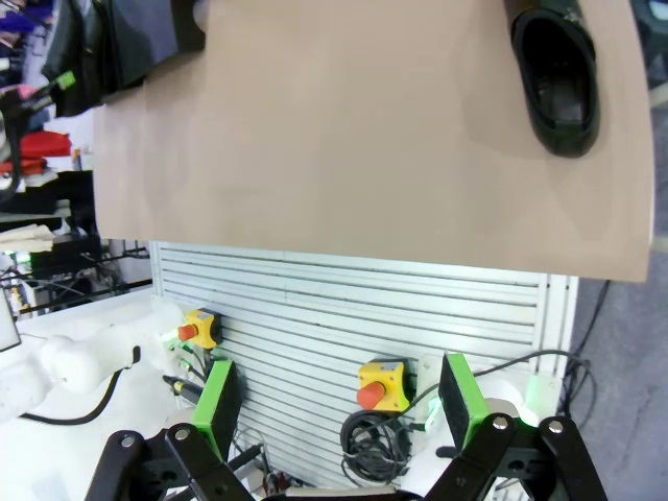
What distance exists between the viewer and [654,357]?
934 millimetres

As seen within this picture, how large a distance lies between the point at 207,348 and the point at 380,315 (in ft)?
1.51

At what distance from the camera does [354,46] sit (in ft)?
1.46

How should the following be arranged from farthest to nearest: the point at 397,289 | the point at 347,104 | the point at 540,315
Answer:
the point at 397,289
the point at 540,315
the point at 347,104

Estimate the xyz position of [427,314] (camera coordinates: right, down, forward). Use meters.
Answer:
(0.151, 0.093, 0.603)

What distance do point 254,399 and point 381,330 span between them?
436 mm

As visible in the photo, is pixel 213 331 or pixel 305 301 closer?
pixel 305 301

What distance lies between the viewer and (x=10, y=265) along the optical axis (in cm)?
212.1

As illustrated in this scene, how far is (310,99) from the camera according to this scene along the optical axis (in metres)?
0.49

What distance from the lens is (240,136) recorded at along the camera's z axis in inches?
22.65

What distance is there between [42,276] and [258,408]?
2634 mm

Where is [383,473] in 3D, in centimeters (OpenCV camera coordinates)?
(9.7, 42.5, 66.2)

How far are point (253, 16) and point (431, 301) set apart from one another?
55.1 centimetres

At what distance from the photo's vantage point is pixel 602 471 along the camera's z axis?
1056mm

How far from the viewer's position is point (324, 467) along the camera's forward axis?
810 millimetres

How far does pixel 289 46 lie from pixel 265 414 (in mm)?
808

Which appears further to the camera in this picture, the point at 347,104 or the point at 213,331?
the point at 213,331

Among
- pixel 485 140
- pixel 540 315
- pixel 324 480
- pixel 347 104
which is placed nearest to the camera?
pixel 485 140

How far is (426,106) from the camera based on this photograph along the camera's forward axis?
412 mm

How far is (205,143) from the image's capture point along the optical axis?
625 mm

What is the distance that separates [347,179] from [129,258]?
2779 millimetres

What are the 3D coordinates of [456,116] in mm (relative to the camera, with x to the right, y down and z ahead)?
(138, -160, 395)

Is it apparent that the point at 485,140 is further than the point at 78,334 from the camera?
No
